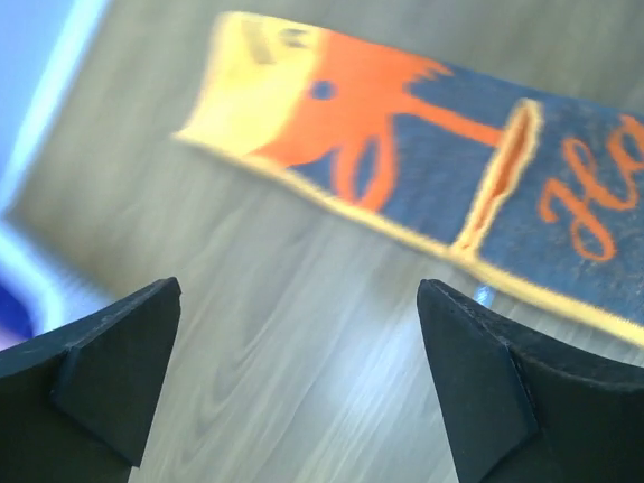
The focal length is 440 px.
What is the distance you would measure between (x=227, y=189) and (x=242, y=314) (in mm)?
109

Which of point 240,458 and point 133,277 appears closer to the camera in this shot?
point 240,458

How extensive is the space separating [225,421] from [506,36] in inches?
14.70

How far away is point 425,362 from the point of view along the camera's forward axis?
318mm

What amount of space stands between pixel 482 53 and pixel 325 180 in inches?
5.87

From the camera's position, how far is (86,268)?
1.410 ft

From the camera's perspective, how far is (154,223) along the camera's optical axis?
40.7cm

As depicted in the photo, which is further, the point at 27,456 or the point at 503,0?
the point at 503,0

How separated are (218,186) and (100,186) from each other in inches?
5.42

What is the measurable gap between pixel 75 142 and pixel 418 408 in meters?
0.415

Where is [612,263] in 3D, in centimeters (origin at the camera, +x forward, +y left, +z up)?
(27.9, -18.4, -1.4)

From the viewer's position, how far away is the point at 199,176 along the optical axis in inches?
15.52

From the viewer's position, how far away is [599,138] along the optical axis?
0.939 feet

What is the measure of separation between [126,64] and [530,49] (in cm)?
36.8

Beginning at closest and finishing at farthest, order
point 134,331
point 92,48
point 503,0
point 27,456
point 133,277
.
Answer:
point 27,456
point 134,331
point 503,0
point 133,277
point 92,48

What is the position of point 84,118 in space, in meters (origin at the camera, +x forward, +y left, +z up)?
(0.445, 0.246, 0.127)

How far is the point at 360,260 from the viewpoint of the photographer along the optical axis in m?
0.340

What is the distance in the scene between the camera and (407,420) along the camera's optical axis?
1.045 feet

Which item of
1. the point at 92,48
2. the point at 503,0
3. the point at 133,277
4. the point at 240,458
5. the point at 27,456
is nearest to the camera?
the point at 27,456

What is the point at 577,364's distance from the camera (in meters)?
0.075

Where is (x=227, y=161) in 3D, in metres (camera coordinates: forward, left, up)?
(0.386, 0.083, 0.070)

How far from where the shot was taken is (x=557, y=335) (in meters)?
0.291

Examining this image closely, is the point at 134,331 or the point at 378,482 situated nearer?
the point at 134,331
